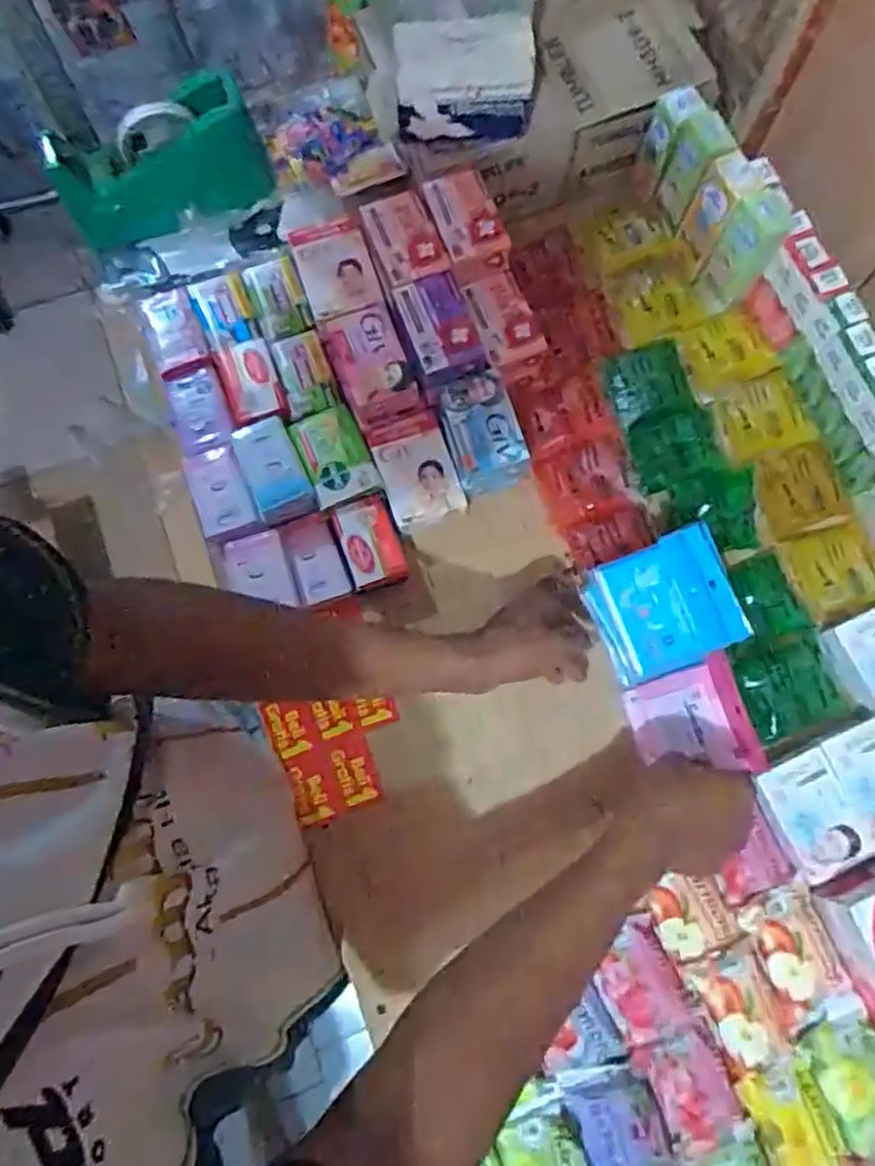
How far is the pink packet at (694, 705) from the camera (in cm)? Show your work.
Opposite edges: (713, 654), (759, 773)
True span ≈ 10.7 cm
Span in pixels = sqrt((759 - 713)^2 + (773 - 654)^2) = 128 px
Focal length ≈ 750 px
Depth = focal length * true span / span in pixels = 750 * 10.7 / 128 = 62.7 cm
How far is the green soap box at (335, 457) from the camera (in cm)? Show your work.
Opposite edges: (317, 413), (352, 500)
True span ≈ 8.4 cm
Span in pixels = sqrt((352 - 317)^2 + (500 - 413)^2) = 94 px
Depth = focal length * true span / span in pixels = 750 * 8.4 / 94 = 67.0 cm
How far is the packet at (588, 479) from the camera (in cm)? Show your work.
Opposite edges: (538, 491), (624, 462)
True span ≈ 8.2 cm
Span in pixels = sqrt((624 - 538)^2 + (491 - 462)^2) = 91 px
Depth = focal length * true span / span in pixels = 750 * 8.2 / 91 = 67.6 cm
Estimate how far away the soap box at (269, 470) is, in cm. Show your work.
Opposite edges: (256, 422), (296, 517)
True span ≈ 9.2 cm
Span in pixels = sqrt((296 - 256)^2 + (517 - 422)^2) = 103 px
Depth = focal length * true span / span in pixels = 750 * 9.2 / 103 = 67.0 cm
